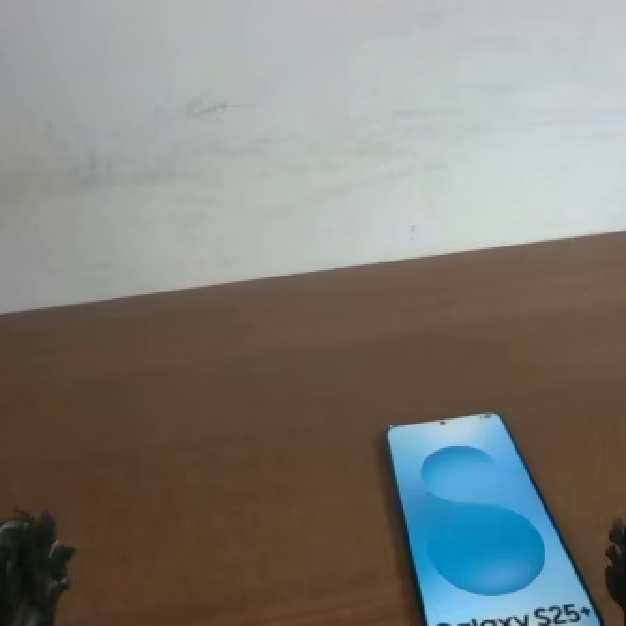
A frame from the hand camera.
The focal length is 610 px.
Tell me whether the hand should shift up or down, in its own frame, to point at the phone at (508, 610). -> down
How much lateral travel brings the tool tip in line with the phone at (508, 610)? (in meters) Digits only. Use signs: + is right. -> +0.071
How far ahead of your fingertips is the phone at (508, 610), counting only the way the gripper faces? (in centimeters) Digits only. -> 11.8
